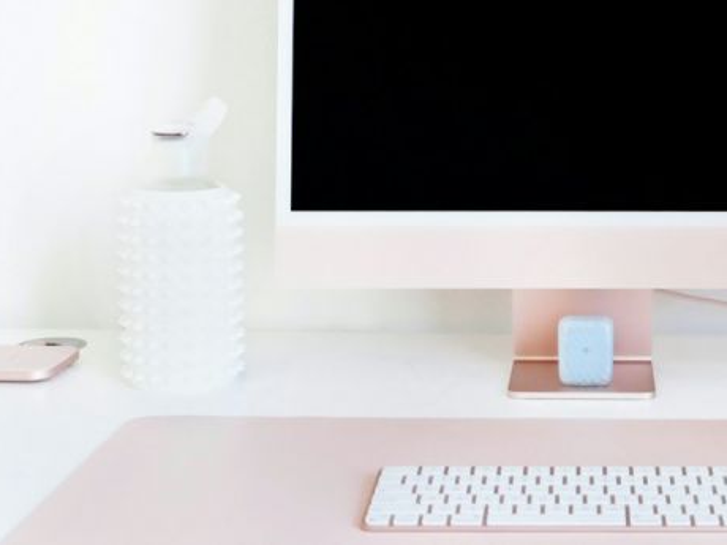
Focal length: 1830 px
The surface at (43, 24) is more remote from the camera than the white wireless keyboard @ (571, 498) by 0.46m.
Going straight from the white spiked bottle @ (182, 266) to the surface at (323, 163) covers 0.15m.
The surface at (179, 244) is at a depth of 1.58m.
